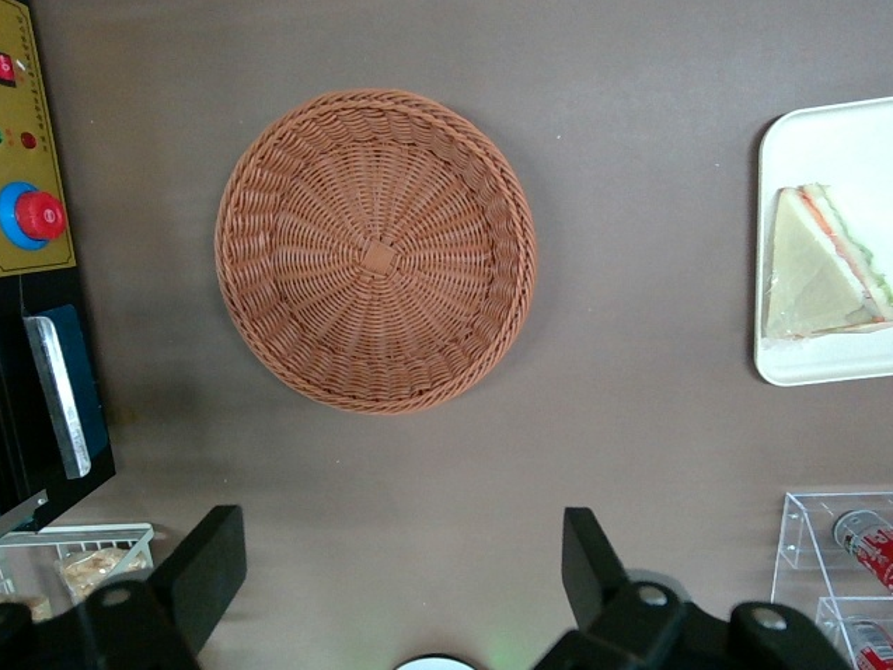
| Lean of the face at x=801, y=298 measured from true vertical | 34 deg |
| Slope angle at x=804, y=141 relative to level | 1 deg |
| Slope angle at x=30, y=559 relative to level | 0 deg |
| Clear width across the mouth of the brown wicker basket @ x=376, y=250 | 0.28m |
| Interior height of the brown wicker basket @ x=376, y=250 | 0.04m |
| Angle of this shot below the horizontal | 74 deg |
